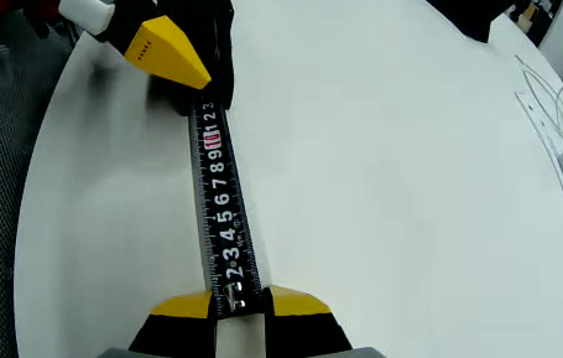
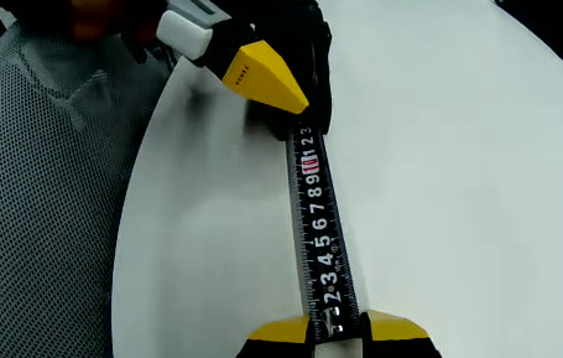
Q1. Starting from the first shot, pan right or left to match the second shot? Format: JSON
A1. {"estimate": "left"}

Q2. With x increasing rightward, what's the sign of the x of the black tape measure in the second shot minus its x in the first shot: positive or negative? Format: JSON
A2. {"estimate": "positive"}

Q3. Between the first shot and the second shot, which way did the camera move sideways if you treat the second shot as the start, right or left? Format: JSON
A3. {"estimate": "right"}

